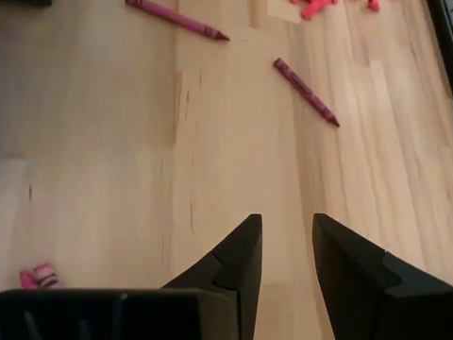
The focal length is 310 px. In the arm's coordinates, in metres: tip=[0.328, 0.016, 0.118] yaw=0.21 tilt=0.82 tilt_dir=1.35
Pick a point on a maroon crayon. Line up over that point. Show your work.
Maroon crayon: pixel (302, 88)
Where the gripper would land: (202, 256)
Gap right in the image ≈ 0.088 m
Gap up in the image ≈ 0.167 m
Image right, in the arm's axes = (cos(yaw), sin(yaw)) = (cos(0.21), sin(0.21)) = (0.978, 0.208)
Image up, in the arm's axes = (-sin(yaw), cos(yaw)) = (-0.208, 0.978)
Move = gap right × image right + gap up × image up = 0.088 × (0.978, 0.208) + 0.167 × (-0.208, 0.978) = (0.051, 0.182) m
Goal = tip + move = (0.328, 0.016) + (0.051, 0.182) = (0.379, 0.198) m
Length of the move = √(0.051² + 0.182²) = 0.189 m
Lined up already (within 0.02 m)? 0.189 ≥ 0.02, so no
